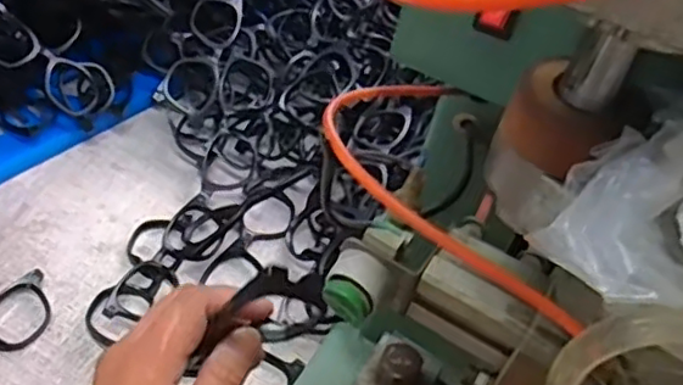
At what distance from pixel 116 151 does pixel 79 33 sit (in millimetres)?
118

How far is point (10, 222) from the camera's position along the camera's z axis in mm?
581

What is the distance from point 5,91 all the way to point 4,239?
0.609 ft

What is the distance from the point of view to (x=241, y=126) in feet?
2.157

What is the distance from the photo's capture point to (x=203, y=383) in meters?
0.319

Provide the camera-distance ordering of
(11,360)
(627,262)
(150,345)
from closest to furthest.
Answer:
(627,262) → (150,345) → (11,360)

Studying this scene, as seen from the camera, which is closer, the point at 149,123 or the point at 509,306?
the point at 509,306

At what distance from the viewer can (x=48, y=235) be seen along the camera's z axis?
0.582m

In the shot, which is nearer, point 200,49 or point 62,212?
point 62,212

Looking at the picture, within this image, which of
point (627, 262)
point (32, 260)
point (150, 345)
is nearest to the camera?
point (627, 262)

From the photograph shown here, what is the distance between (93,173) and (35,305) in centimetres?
14.3

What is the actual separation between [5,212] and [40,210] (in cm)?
2.9

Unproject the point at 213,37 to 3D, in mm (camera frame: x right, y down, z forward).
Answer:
(-124, -150, 677)

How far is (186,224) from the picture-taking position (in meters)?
0.596

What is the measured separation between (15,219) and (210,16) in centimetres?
26.7

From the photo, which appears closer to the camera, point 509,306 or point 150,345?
point 509,306

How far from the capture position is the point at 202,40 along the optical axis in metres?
0.656

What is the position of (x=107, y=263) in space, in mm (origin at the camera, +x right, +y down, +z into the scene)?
(-191, 58, 572)

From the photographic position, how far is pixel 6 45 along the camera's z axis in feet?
1.910

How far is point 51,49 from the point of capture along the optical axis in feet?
2.057

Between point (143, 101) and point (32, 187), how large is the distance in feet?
0.453

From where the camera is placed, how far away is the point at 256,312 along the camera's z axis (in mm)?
342

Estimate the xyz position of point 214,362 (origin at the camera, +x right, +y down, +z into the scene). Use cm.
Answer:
(-5.8, 7.6, 32.4)
